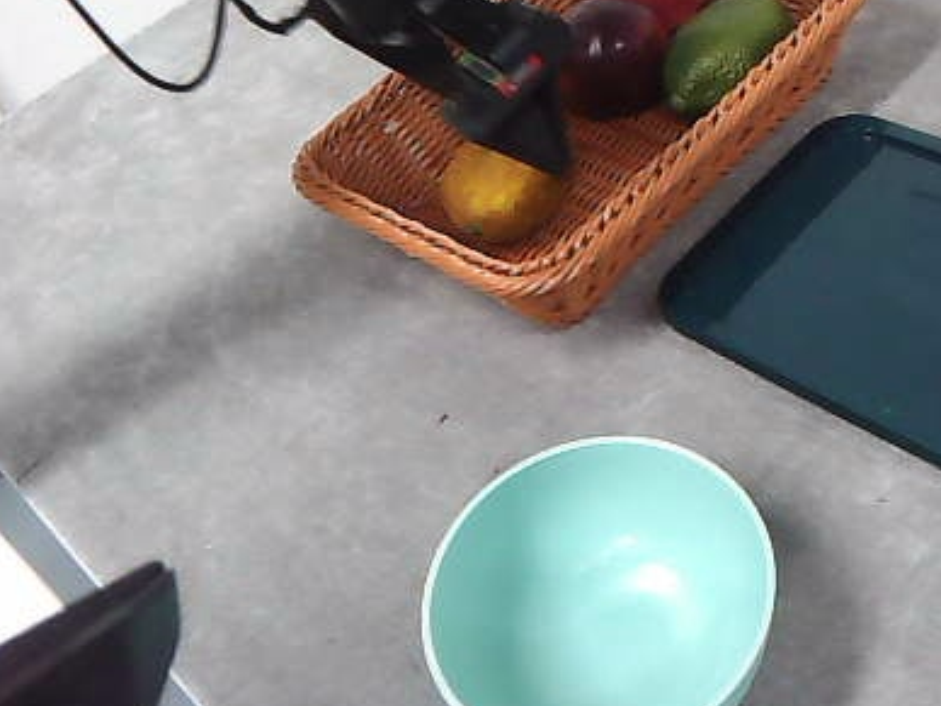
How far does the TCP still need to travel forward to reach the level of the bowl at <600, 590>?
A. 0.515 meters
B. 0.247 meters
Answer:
B.
